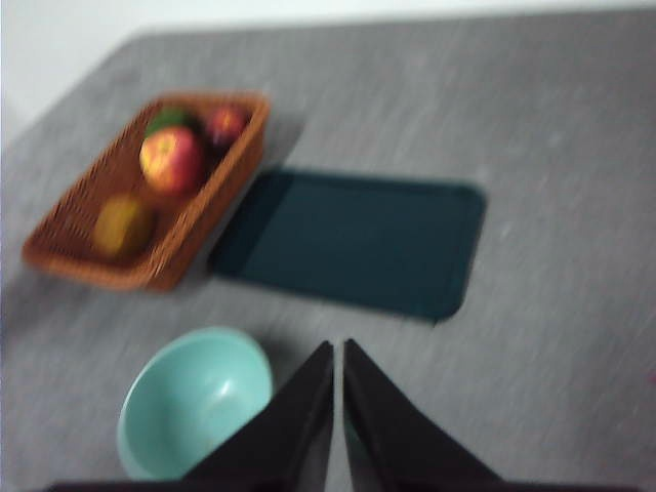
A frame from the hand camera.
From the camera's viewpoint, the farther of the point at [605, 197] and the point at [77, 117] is the point at [77, 117].
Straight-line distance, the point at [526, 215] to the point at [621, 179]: 95mm.
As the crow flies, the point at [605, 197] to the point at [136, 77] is 756mm.
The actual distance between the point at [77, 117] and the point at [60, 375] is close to 498mm.
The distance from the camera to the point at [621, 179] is 437mm.
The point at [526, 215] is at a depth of 439mm.
